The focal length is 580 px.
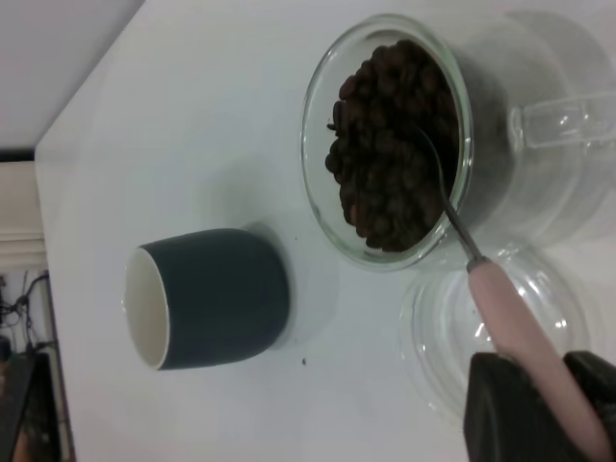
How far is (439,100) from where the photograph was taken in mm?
198

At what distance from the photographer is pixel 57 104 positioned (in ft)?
2.500

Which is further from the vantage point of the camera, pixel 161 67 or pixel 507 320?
pixel 161 67

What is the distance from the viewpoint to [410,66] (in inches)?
8.00

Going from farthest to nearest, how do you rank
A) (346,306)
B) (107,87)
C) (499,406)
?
(107,87) → (346,306) → (499,406)

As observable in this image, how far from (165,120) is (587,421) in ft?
1.559

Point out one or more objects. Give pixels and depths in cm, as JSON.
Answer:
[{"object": "spoon", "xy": [510, 322], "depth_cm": 12.8}]

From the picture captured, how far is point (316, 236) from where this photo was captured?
36.6 cm

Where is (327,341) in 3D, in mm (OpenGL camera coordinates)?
(15, -66, -366)

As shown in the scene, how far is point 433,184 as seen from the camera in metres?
0.201

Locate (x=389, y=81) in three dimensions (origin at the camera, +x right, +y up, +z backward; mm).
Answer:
(31, 56, -212)

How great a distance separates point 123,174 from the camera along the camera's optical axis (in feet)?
2.042

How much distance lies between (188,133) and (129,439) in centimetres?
39.7

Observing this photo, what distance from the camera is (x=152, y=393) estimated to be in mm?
619

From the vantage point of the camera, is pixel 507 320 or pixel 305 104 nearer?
pixel 507 320

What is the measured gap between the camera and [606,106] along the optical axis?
21.9 cm

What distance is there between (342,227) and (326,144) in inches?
1.37

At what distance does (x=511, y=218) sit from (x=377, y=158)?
0.072 meters
